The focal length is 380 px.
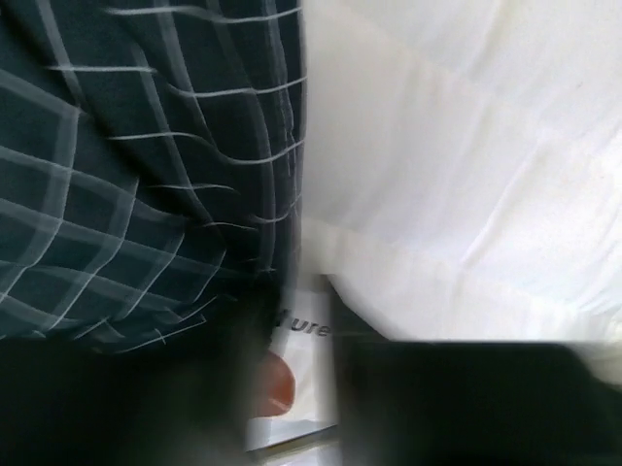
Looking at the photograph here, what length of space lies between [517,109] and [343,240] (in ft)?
0.263

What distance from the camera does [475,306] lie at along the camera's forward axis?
189 millimetres

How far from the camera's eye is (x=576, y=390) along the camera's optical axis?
0.031 m

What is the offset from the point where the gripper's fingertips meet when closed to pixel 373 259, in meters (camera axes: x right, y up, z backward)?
(0.032, 0.007, -0.010)

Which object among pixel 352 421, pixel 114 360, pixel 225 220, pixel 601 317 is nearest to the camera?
pixel 114 360

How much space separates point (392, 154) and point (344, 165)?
1.7 centimetres

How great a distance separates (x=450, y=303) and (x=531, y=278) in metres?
0.041

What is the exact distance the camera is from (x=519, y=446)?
29 mm

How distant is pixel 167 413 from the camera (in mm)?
54

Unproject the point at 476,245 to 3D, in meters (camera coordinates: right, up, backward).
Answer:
(0.072, -0.004, -0.165)

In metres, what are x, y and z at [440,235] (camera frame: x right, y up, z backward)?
(0.054, 0.000, -0.158)

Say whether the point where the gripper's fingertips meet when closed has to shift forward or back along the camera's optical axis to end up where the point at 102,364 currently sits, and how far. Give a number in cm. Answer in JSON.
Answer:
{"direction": "back", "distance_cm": 11.0}

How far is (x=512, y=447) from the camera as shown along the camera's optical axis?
0.095 ft

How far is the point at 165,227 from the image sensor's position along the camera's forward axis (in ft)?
0.459

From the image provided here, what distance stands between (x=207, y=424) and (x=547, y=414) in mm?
55

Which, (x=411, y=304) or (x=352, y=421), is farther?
(x=411, y=304)

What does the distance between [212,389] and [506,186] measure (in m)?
0.136

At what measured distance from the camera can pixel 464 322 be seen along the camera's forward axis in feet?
0.643

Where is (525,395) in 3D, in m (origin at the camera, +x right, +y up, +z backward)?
(0.018, -0.013, -0.031)

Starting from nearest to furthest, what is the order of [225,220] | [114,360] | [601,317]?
[114,360] < [225,220] < [601,317]

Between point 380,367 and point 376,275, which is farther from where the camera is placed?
point 376,275

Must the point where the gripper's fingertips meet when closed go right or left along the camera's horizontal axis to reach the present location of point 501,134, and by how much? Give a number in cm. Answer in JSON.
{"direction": "right", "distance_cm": 7.6}

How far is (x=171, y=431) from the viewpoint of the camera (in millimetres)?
56

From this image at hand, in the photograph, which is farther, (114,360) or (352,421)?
(352,421)

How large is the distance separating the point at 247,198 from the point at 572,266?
162mm

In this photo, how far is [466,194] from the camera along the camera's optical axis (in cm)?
14.9

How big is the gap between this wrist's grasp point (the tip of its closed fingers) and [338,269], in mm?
22
